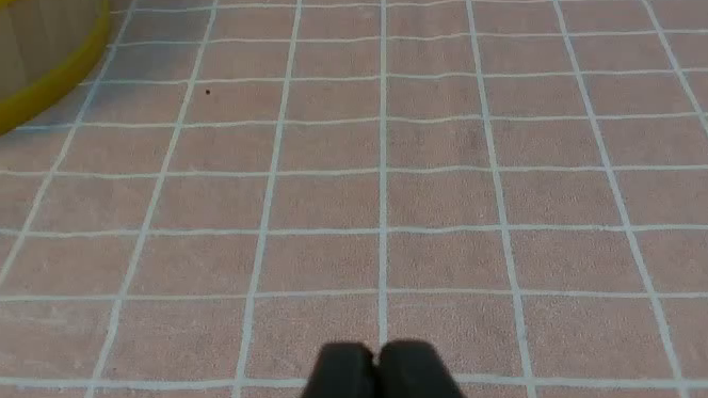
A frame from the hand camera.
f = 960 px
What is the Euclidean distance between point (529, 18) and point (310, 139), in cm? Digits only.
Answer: 14.8
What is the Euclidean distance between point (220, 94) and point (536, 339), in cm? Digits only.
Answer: 20.8
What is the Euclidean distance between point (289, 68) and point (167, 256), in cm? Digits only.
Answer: 14.2
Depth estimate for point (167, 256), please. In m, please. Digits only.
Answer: 0.369
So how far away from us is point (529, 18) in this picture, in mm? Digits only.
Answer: 497
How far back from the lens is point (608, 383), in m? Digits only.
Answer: 0.308
